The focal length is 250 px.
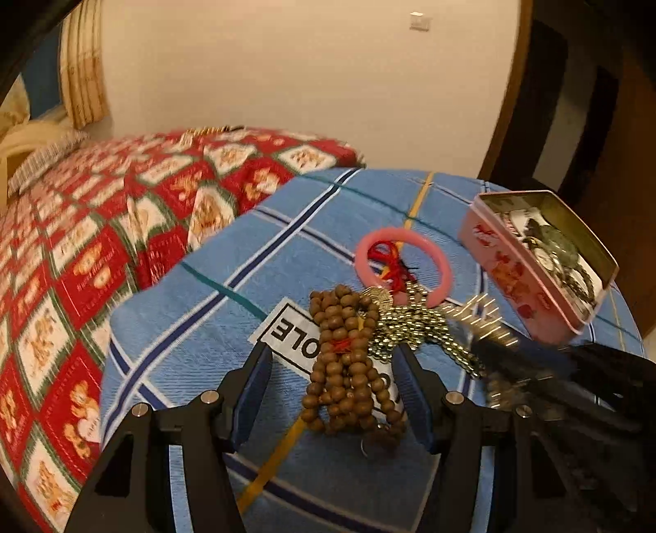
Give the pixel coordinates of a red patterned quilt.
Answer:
(82, 246)

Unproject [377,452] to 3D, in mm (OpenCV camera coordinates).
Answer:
(23, 83, 102)

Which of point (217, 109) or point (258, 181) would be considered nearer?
point (258, 181)

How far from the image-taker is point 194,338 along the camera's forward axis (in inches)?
4.68

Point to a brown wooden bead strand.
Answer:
[349, 361]

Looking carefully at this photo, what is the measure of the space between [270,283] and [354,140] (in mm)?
1269

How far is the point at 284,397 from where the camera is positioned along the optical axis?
116mm

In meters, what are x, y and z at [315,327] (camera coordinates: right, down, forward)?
(-0.009, 0.026, 0.148)

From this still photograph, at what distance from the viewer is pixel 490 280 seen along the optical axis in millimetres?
188

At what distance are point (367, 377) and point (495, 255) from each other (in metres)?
0.153

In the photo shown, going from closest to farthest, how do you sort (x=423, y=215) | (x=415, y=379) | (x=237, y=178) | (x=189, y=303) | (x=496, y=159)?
1. (x=415, y=379)
2. (x=189, y=303)
3. (x=423, y=215)
4. (x=237, y=178)
5. (x=496, y=159)

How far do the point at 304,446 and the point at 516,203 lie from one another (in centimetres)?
31.8

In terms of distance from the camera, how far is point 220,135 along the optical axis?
401 millimetres

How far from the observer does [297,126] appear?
1.193 metres

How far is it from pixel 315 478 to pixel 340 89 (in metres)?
1.364

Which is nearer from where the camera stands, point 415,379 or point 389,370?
point 415,379

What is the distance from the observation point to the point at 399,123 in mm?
1019

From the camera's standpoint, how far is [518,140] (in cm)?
98.2

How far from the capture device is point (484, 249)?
19.0cm

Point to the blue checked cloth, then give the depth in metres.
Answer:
[197, 312], 0.130 metres
